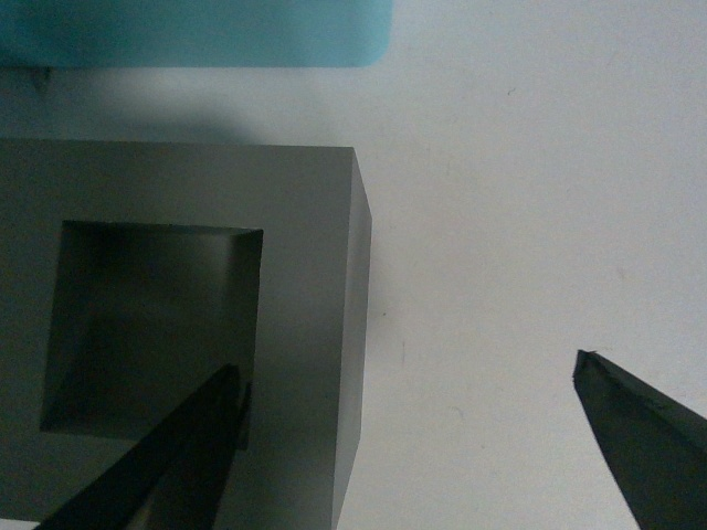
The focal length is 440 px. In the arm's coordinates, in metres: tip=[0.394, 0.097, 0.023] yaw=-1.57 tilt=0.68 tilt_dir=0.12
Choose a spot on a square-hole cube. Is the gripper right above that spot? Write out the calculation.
Square-hole cube: pixel (308, 275)
Spot straight below the gripper: (391, 354)
Error right in the image ≈ -0.018 m
Error up in the image ≈ 0.022 m
Image right, in the arm's axes = (cos(yaw), sin(yaw)) = (cos(-1.57), sin(-1.57)) = (0.001, -1.000)
Image up, in the arm's axes = (-sin(yaw), cos(yaw)) = (1.000, 0.001)
Move = error right · image right + error up · image up = -0.018 · (0.001, -1.000) + 0.022 · (1.000, 0.001) = (0.022, 0.018) m
Goal = tip + move = (0.394, 0.097) + (0.022, 0.018) = (0.416, 0.115) m
Length of the move = √(0.022² + 0.018²) = 0.028 m
Lined up (within 0.02 m)? 0.028 ≥ 0.02, so no
